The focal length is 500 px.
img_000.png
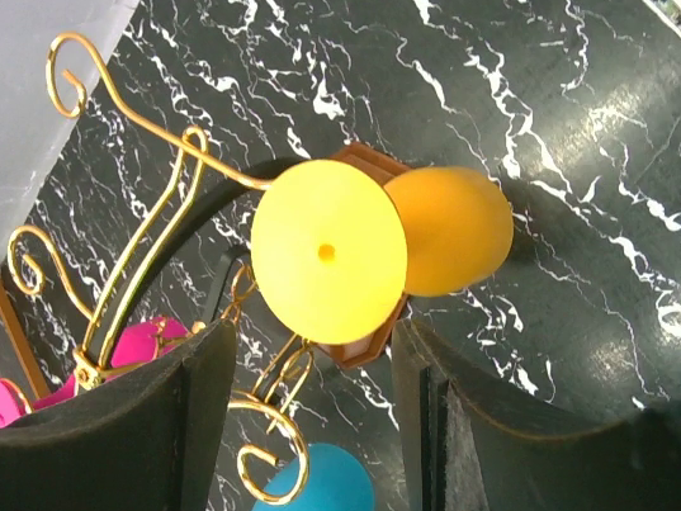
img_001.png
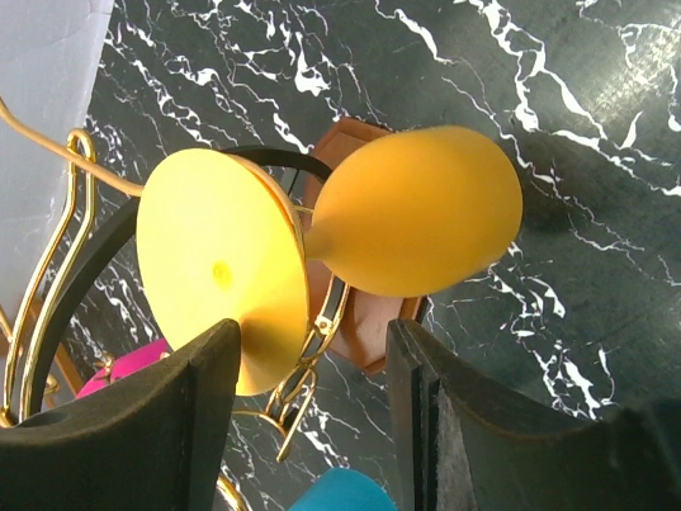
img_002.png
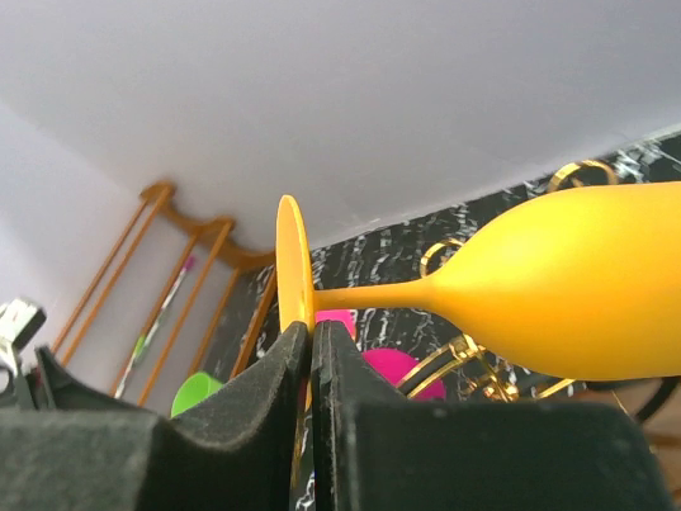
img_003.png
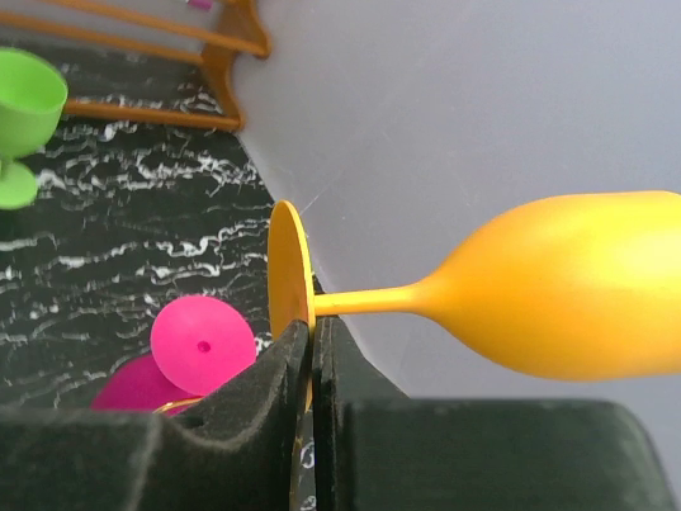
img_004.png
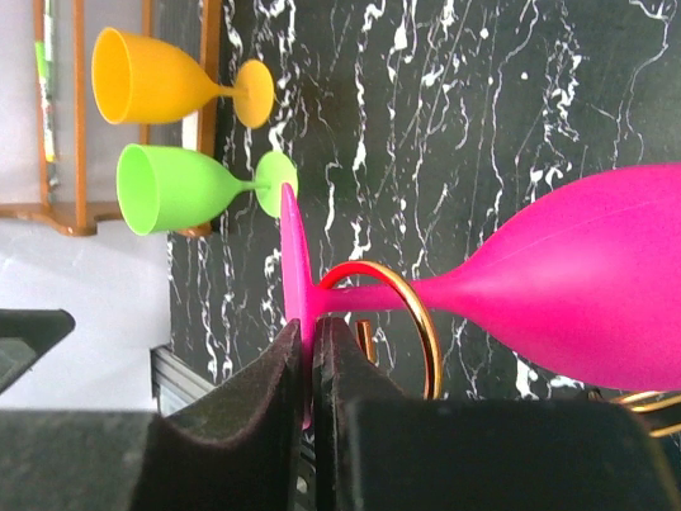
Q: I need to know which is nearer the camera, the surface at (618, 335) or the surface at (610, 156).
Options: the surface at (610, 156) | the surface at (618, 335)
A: the surface at (618, 335)
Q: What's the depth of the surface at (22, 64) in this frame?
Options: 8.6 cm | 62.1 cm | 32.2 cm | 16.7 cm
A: 62.1 cm
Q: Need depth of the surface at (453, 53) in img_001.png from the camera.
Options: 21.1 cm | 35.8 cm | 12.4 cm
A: 35.8 cm
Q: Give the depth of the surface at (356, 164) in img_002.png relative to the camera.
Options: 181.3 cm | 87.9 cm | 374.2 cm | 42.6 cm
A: 87.9 cm
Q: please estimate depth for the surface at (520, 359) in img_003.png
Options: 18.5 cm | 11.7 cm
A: 18.5 cm
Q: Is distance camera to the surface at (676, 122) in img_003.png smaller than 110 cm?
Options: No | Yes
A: Yes
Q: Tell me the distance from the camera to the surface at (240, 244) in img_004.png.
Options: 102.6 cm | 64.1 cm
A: 64.1 cm
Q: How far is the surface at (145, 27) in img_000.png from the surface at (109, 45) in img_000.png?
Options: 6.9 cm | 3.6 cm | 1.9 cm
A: 6.9 cm
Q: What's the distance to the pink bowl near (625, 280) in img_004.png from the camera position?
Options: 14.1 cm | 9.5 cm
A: 14.1 cm
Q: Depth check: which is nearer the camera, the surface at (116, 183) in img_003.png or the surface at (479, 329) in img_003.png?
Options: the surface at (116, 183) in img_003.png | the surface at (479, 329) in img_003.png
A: the surface at (479, 329) in img_003.png
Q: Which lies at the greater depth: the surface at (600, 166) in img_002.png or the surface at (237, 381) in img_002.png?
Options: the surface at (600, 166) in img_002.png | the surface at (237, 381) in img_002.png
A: the surface at (600, 166) in img_002.png
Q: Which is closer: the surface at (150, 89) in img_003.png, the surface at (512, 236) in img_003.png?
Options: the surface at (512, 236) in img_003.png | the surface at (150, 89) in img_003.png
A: the surface at (512, 236) in img_003.png
